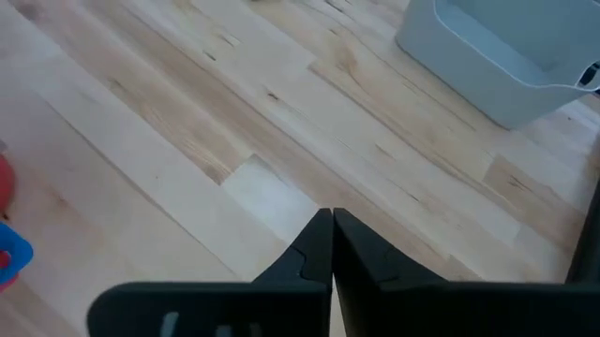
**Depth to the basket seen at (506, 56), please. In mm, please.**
about 378 mm

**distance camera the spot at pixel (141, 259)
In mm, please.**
about 226 mm

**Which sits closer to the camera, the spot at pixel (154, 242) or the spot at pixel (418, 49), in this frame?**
the spot at pixel (154, 242)

